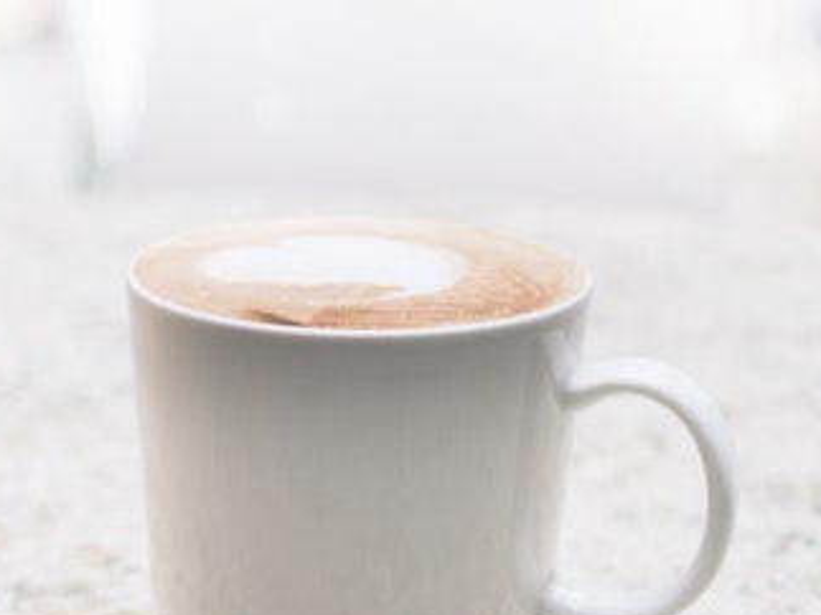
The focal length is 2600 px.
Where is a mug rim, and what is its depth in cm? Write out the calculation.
Position in the image: (362, 334)
Edges: (128, 283), (590, 293)
Span in the image = √((590 - 128)² + (293 - 283)²) = 462 px
Real span ≈ 8.7 cm
Depth = focal length × real span / span in the image = 2600 × 8.7 / 462 = 49.0 cm
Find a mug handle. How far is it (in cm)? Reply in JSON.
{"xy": [715, 479], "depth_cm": 47.5}
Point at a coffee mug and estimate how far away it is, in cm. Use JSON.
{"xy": [374, 479], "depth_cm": 46.9}
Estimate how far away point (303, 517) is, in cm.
47.3
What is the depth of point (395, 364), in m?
0.460
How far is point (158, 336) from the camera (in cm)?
47.9
